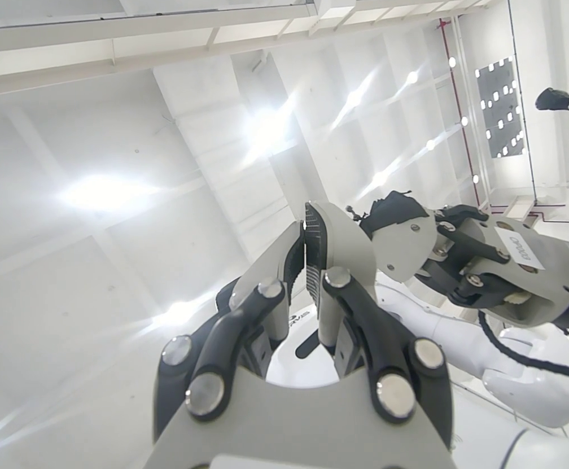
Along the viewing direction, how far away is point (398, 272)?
From the lens, point (398, 272) is about 0.19 m away.

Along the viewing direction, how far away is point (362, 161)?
From the lens, point (362, 161) is about 3.76 m away.

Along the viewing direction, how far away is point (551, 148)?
From the lens, point (551, 148) is about 4.31 m away.

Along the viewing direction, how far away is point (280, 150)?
From the lens, point (280, 150) is about 3.21 m away.

